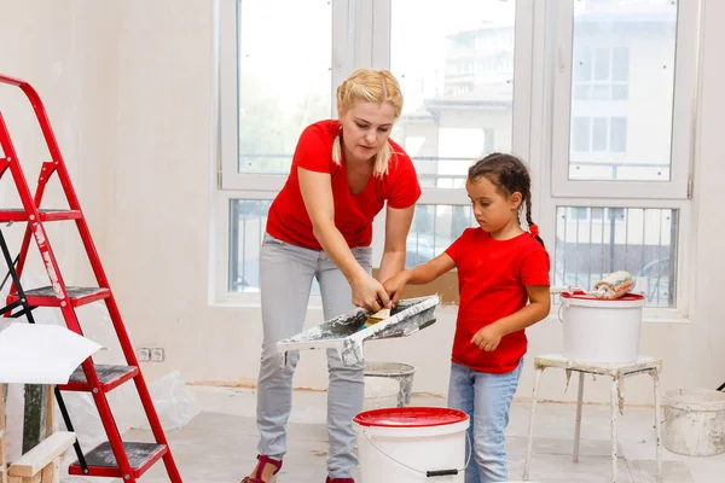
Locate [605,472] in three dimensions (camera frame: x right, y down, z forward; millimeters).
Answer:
(827, 786, 3082)

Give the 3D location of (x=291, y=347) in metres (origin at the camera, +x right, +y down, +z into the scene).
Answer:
(-0.16, 0.24, 2.07)

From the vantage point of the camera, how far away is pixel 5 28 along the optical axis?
10.3 ft

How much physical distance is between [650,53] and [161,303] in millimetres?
2550

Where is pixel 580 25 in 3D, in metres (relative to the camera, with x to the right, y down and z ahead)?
(0.99, -0.98, 4.14)

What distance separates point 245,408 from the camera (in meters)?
3.91

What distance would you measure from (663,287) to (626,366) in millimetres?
1498

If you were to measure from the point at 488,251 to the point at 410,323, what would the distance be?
326mm

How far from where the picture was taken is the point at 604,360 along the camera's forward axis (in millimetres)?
2861

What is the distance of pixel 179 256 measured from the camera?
14.1ft

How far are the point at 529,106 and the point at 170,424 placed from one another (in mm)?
2105

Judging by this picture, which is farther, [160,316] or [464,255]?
[160,316]

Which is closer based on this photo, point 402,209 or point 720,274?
point 402,209

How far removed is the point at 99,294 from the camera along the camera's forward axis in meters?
2.39

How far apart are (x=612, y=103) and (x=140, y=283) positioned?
2.36 m

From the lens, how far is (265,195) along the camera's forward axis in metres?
4.37

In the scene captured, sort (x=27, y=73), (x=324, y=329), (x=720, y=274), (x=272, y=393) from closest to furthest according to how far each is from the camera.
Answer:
(x=324, y=329) < (x=272, y=393) < (x=27, y=73) < (x=720, y=274)

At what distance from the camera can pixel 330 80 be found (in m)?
4.33

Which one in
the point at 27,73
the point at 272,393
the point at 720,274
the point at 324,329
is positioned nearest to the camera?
the point at 324,329

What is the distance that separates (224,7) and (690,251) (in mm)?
2441

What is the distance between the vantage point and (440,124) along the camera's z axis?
4.27m

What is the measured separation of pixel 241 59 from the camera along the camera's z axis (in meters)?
4.38

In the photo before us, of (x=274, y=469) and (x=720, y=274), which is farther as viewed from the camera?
(x=720, y=274)
